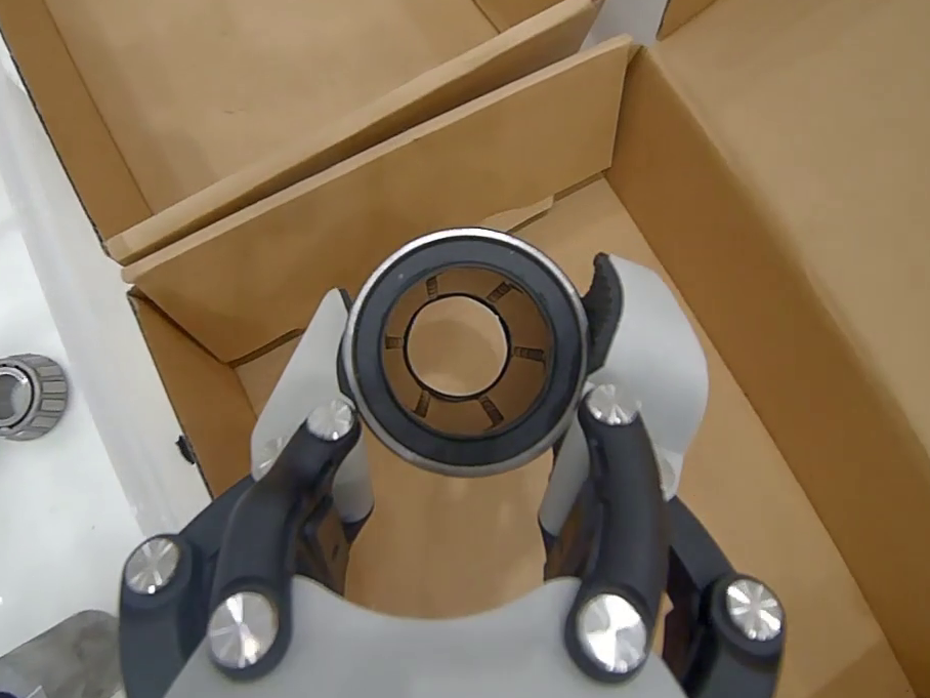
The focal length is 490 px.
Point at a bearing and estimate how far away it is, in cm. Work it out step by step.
Pixel: (374, 366)
Endpoints: (429, 470), (504, 233)
Size in pixels = sqrt((504 - 429)^2 + (470 - 233)^2) = 249 px
Actual size: about 5.1 cm
Distance from the camera = focal length * actual size / size in pixels = 490 * 5.1 / 249 = 10.0 cm
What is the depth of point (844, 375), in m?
0.163
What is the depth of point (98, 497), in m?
0.209
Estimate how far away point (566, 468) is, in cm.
8.7
